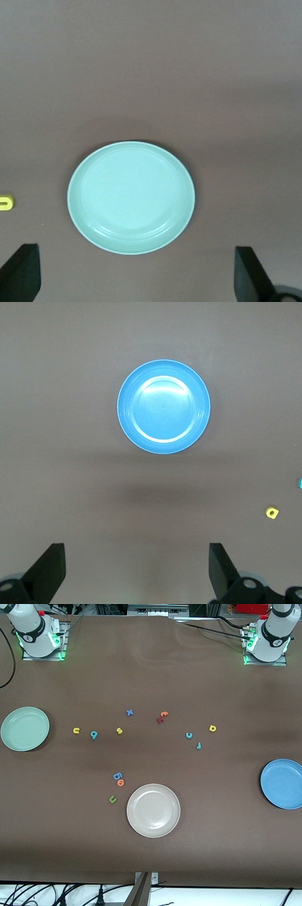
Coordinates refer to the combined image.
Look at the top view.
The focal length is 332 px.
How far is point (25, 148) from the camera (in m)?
0.51
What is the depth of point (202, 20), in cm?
46.8
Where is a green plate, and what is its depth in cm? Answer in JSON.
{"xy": [132, 196], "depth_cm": 53.7}
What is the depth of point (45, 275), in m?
0.58
